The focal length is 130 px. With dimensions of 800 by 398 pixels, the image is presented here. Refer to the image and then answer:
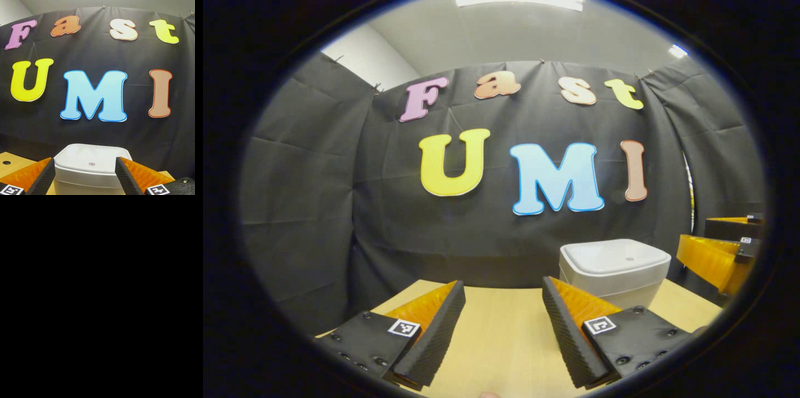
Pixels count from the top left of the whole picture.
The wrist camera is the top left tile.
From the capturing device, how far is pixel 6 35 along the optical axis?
0.733 meters

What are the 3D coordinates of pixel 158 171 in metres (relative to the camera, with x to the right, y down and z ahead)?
(0.399, 0.506, 0.597)

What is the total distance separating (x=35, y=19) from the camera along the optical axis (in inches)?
29.56

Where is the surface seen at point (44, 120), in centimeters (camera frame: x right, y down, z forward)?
(-29.3, 13.9, 64.4)

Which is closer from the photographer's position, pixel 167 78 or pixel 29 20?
pixel 167 78

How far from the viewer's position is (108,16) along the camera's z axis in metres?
0.720

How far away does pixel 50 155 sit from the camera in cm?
62.8

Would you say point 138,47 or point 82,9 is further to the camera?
point 82,9

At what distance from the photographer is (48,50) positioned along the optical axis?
2.282 ft

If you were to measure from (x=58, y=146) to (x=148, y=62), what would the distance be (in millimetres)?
728

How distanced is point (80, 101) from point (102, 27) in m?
0.556

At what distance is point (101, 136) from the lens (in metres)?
0.615

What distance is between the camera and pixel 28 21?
736 millimetres

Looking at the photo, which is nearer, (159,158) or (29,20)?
(159,158)

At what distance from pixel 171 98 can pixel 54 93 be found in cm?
64.5

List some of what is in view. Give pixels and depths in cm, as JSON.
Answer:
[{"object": "white garbage bin", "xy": [88, 185], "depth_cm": 20.3}]

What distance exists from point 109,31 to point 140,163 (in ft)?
2.992

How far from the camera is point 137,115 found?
618mm
